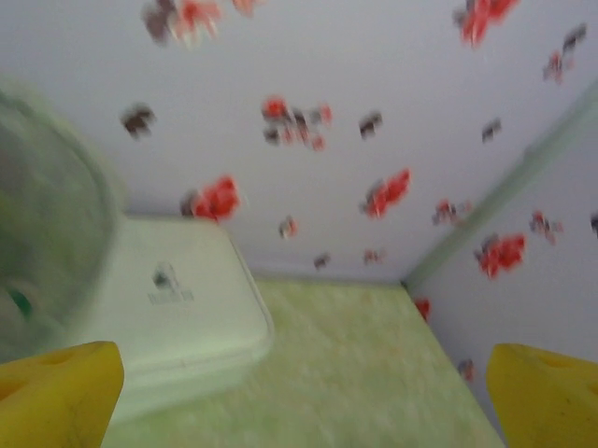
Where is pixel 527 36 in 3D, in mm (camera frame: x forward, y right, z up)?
(559, 352, 288)

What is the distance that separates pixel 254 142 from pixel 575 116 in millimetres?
643

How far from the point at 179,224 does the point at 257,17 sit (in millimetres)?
292

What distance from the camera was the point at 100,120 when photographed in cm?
42.2

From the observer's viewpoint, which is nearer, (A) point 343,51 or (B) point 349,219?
(A) point 343,51

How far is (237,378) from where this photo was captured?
46.6 centimetres

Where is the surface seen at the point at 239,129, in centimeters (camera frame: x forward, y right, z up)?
(49.6, -8.0, 12.8)

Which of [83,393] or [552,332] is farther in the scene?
[552,332]

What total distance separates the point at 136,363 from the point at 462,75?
59.3 centimetres

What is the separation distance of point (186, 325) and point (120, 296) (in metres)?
0.08

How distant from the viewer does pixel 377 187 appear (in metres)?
0.68

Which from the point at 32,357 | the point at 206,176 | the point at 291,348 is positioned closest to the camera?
the point at 32,357

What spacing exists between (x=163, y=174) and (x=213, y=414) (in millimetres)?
319

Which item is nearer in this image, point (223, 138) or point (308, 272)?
point (223, 138)

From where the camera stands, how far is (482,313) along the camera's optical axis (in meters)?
0.82

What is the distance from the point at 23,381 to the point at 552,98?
848 mm

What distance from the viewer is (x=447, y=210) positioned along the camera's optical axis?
2.681 feet

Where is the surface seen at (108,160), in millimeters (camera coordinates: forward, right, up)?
(459, -239, 80)

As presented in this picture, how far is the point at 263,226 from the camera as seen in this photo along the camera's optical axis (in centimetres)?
64.3

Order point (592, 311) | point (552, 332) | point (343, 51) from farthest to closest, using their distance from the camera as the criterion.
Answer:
point (552, 332), point (592, 311), point (343, 51)

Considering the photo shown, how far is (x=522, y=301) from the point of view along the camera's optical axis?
759mm

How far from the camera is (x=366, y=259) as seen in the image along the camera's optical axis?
0.84 metres

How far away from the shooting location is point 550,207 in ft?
2.44
